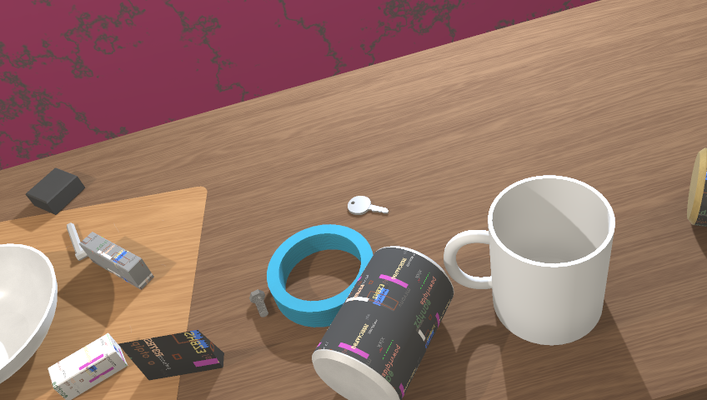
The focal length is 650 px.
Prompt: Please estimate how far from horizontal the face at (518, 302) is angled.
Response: 90°

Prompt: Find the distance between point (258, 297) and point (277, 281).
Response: 0.026 meters

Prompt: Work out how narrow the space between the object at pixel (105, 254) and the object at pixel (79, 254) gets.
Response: 0.005 meters

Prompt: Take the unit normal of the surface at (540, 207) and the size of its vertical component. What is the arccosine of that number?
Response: 90°

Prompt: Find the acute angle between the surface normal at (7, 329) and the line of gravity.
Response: 0°

